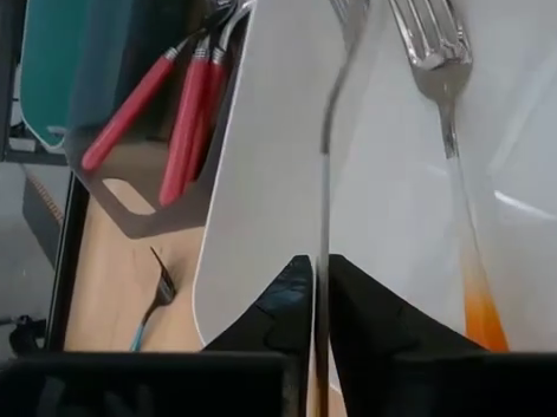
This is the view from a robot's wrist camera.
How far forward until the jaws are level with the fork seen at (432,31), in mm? 83 mm
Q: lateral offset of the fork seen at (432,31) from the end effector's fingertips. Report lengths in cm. right 5.7 cm
